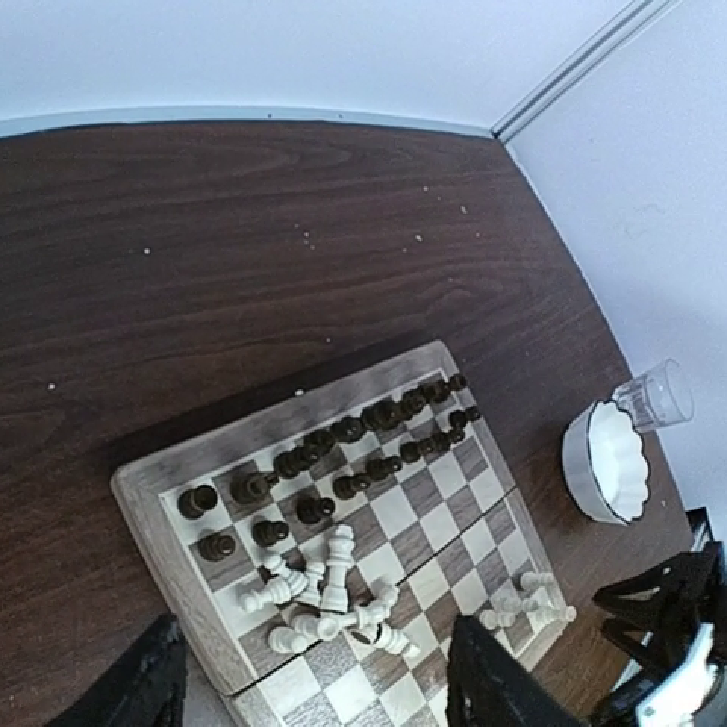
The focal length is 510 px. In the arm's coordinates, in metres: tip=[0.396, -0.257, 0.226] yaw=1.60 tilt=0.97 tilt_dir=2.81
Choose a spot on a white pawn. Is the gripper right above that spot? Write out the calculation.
White pawn: at (274, 591)
Going straight down, the gripper lands at: (148, 613)
Offset right in the picture ≈ 0.065 m
Offset up in the picture ≈ 0.018 m
Picture right, in the arm's axes = (cos(yaw), sin(yaw)) = (cos(1.60), sin(1.60)) = (-0.029, 1.000)
Picture up, in the arm's axes = (-sin(yaw), cos(yaw)) = (-1.000, -0.029)
Move = offset right × picture right + offset up × picture up = 0.065 × (-0.029, 1.000) + 0.018 × (-1.000, -0.029) = (-0.020, 0.064) m
Target = tip + move = (0.396, -0.257) + (-0.020, 0.064) = (0.376, -0.193) m
Length of the move = √((-0.020)² + 0.064²) = 0.067 m
Lined up (within 0.02 m)? 0.067 ≥ 0.02, so no
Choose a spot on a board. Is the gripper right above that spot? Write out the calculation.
Board: at (446, 530)
Going straight down, the gripper lands at: (148, 613)
Offset right in the picture ≈ 0.205 m
Offset up in the picture ≈ 0.064 m
Picture right, in the arm's axes = (cos(yaw), sin(yaw)) = (cos(1.60), sin(1.60)) = (-0.029, 1.000)
Picture up, in the arm's axes = (-sin(yaw), cos(yaw)) = (-1.000, -0.029)
Move = offset right × picture right + offset up × picture up = 0.205 × (-0.029, 1.000) + 0.064 × (-1.000, -0.029) = (-0.070, 0.203) m
Target = tip + move = (0.396, -0.257) + (-0.070, 0.203) = (0.326, -0.054) m
Length of the move = √((-0.070)² + 0.203²) = 0.215 m
Lined up (within 0.02 m)? 0.215 ≥ 0.02, so no
